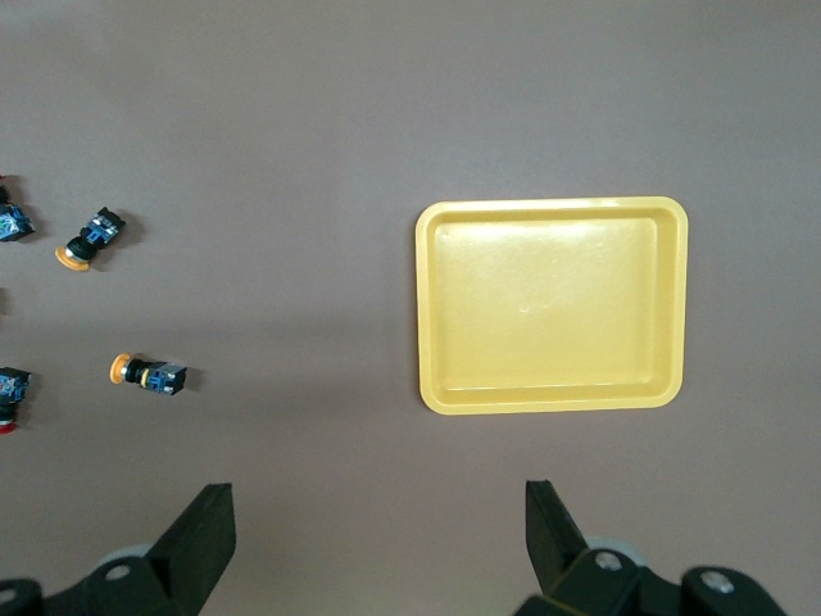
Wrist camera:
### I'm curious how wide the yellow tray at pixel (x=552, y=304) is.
Roughly 33.5 centimetres.

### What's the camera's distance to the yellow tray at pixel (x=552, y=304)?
Approximately 63.7 centimetres.

